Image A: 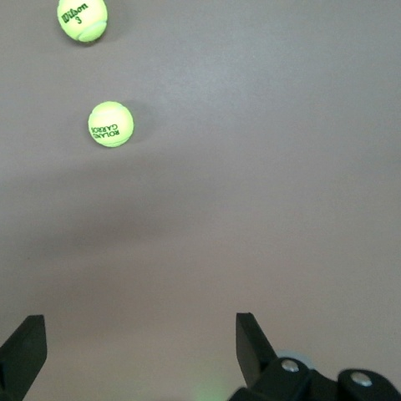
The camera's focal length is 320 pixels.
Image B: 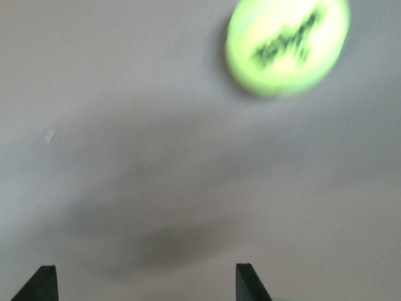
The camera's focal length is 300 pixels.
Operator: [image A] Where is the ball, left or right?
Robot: Left.
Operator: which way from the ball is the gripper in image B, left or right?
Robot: Left.
